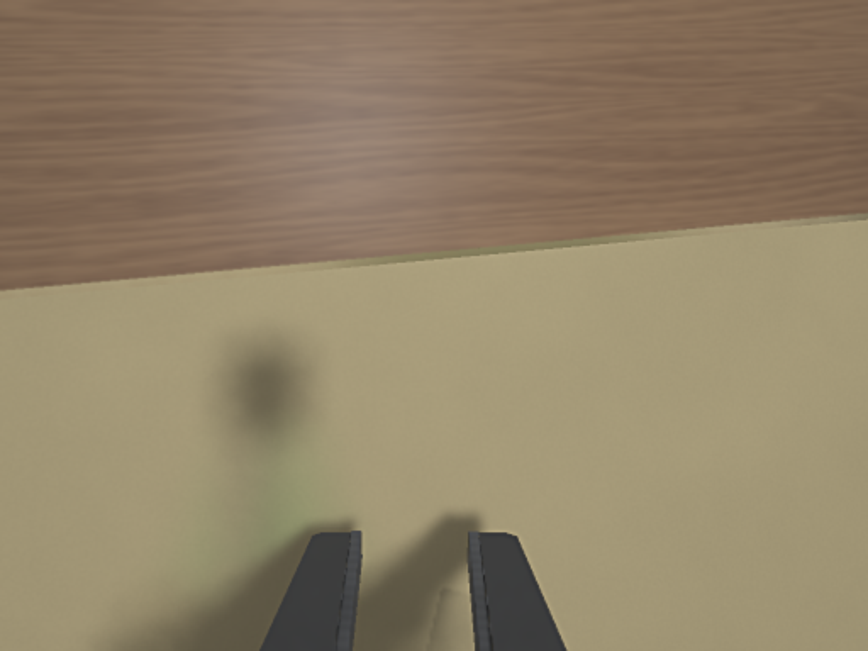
wrist cam says up or down from the tool axis for the point at 607,372? up
Of the point at 799,429 and the point at 580,419, which is nearer to your fingertips? point at 580,419
what's the side-to-side gap from the fingers to the point at 607,372
(in m) Count right as positive. +0.042
